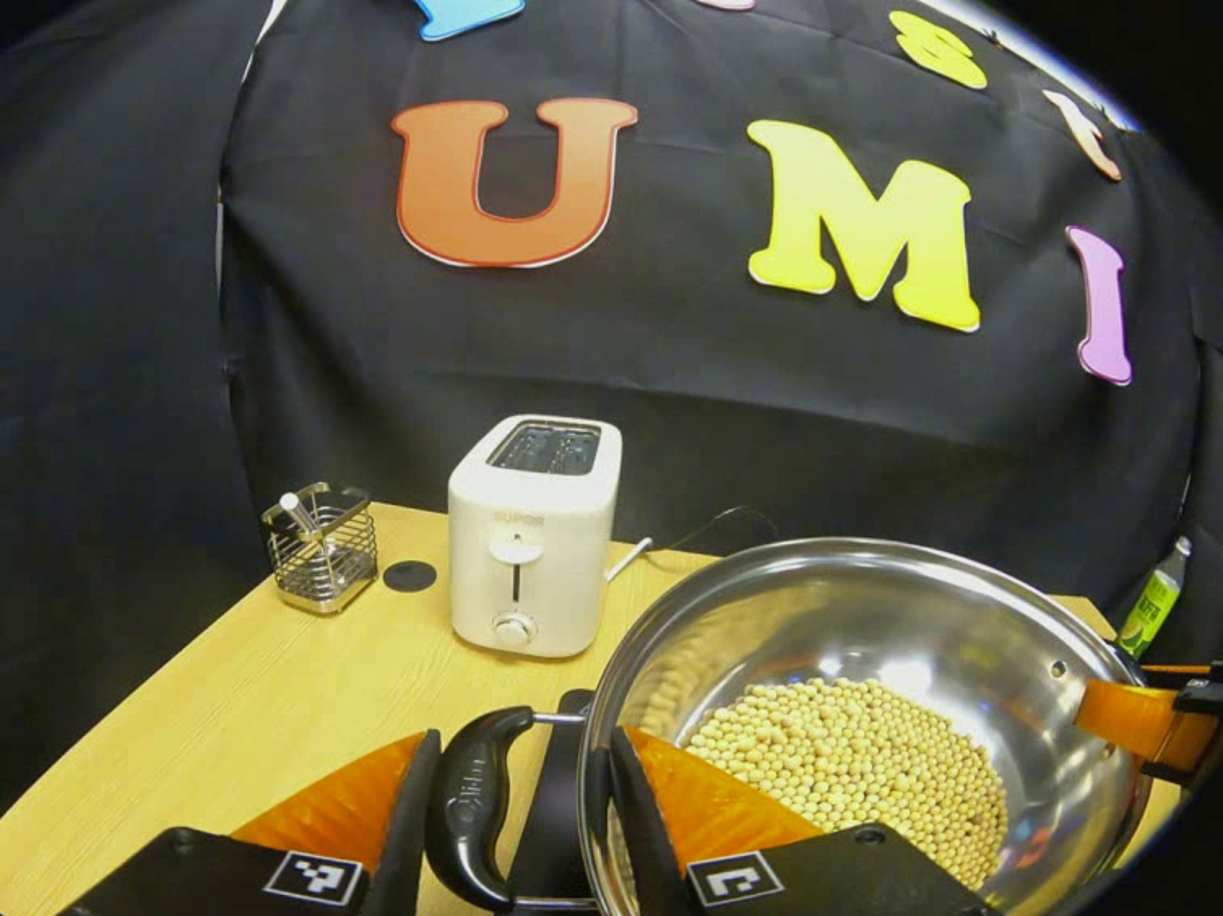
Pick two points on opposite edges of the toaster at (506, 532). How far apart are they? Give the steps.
True size ~ 11.9 cm
Opposite edges: (448, 527), (610, 543)
Size in the image = sqrt((610 - 448)**2 + (543 - 527)**2) = 163 px
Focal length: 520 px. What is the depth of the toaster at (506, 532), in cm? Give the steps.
Distance = focal length * true size / size in the image = 520 * 11.9 / 163 = 38.0 cm
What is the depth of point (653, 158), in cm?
52.0
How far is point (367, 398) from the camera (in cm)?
71.5
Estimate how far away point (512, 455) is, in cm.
41.8
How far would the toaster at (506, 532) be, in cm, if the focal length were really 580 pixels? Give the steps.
Distance = focal length * true size / size in the image = 580 * 11.9 / 163 = 42.3 cm
